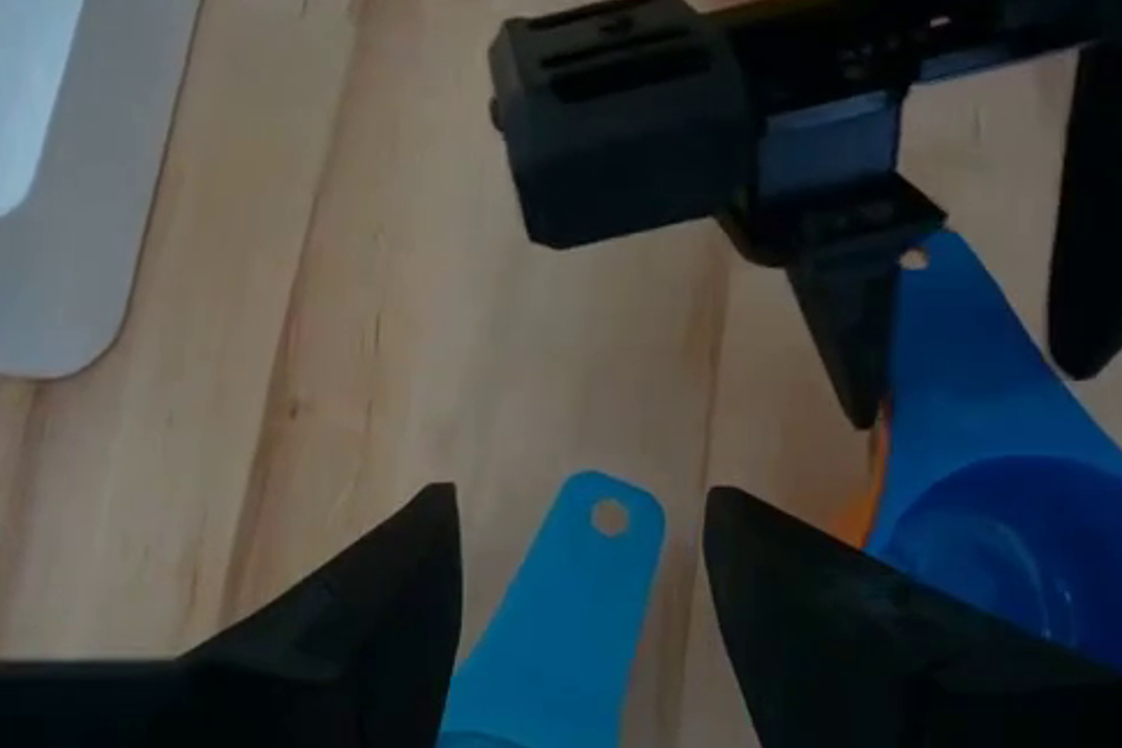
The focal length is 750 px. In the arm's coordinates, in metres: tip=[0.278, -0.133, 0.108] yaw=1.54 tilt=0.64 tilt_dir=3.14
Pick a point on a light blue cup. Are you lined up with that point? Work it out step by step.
Light blue cup: at (532, 721)
Where the gripper would land if lowered straight down: (579, 568)
Offset right in the picture ≈ -0.012 m
Offset up in the picture ≈ -0.034 m
Picture right, in the arm's axes = (cos(yaw), sin(yaw)) = (cos(1.54), sin(1.54)) = (0.031, 1.000)
Picture up, in the arm's axes = (-sin(yaw), cos(yaw)) = (-1.000, 0.031)
Move = offset right × picture right + offset up × picture up = -0.012 × (0.031, 1.000) + (-0.034) × (-1.000, 0.031) = (0.034, -0.013) m
Target = tip + move = (0.278, -0.133) + (0.034, -0.013) = (0.312, -0.146) m
Length of the move = √(0.034² + (-0.013)²) = 0.036 m
Lined up (within 0.02 m)? 0.036 ≥ 0.02, so no
